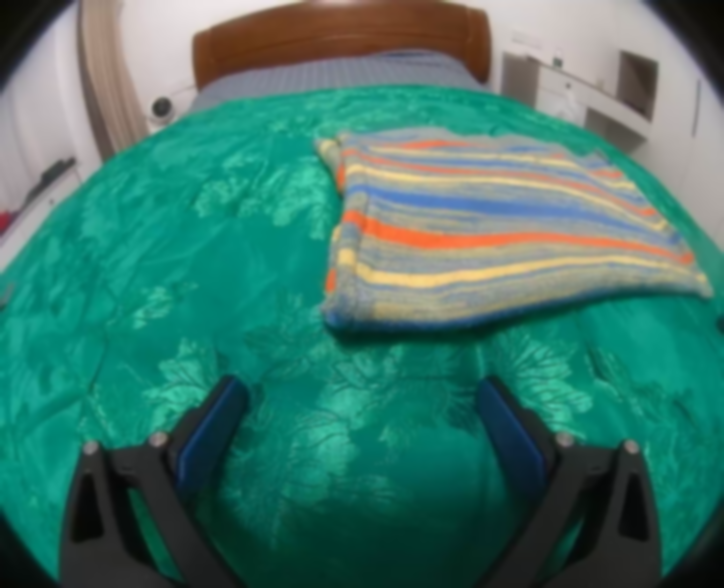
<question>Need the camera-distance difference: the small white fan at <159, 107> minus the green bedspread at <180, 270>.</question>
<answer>1.079 m.</answer>
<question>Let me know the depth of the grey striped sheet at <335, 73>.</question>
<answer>0.980 m.</answer>
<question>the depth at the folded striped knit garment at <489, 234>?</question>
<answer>0.126 m.</answer>
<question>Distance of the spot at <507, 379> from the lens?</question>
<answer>0.088 m.</answer>
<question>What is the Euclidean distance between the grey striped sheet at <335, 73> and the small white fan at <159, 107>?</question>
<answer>1.325 m.</answer>
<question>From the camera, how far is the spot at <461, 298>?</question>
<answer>0.099 m.</answer>
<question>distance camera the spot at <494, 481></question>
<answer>0.066 m.</answer>
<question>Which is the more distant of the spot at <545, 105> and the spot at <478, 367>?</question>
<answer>The spot at <545, 105>.</answer>
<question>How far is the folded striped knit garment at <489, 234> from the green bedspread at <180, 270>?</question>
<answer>0.162 m.</answer>
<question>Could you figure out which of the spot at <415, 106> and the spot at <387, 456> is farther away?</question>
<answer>The spot at <415, 106>.</answer>
